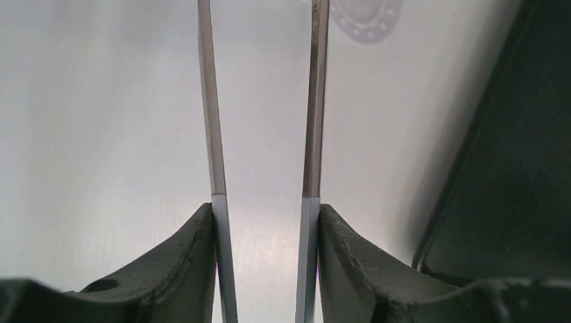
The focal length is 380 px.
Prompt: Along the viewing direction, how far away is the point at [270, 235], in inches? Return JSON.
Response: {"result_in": 10.2}

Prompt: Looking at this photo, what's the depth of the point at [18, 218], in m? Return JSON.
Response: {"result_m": 0.232}

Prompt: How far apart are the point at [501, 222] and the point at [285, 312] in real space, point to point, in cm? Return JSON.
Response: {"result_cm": 17.3}

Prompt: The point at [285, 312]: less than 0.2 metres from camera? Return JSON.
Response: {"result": false}

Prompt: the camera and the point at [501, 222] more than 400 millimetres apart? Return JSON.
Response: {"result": false}

